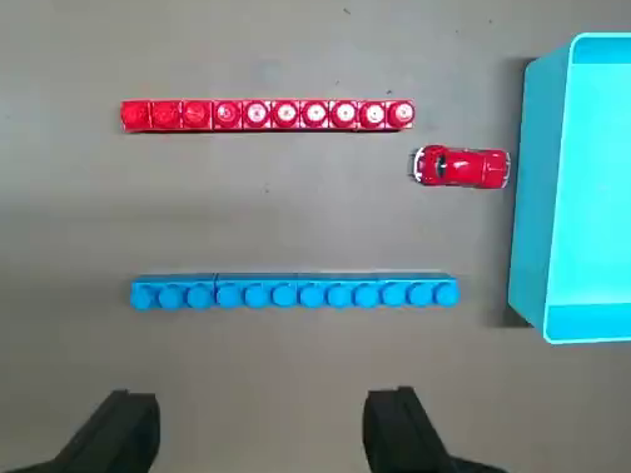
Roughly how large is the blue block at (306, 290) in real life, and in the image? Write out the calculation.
Actual size ≈ 37.1 cm
Edges: (132, 292), (458, 290)
Size in pixels = √((458 - 132)² + (292 - 290)²) = 326 px
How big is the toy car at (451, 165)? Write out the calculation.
Actual size ≈ 10.9 cm
Edges: (412, 163), (509, 170)
Size in pixels = √((509 - 412)² + (170 - 163)²) = 97 px
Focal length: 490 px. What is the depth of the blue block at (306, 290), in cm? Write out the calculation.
Depth = focal length × actual size / size in pixels = 490 × 37.1 / 326 = 55.8 cm
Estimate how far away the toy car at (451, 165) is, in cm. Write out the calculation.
Depth = focal length × actual size / size in pixels = 490 × 10.9 / 97 = 55.1 cm
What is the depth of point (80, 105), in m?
0.543
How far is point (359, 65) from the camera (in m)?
0.551
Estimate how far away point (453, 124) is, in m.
0.569
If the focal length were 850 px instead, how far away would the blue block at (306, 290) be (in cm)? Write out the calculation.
Depth = focal length × actual size / size in pixels = 850 × 37.1 / 326 = 96.7 cm
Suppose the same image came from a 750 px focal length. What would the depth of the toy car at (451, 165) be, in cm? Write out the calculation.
Depth = focal length × actual size / size in pixels = 750 × 10.9 / 97 = 84.3 cm
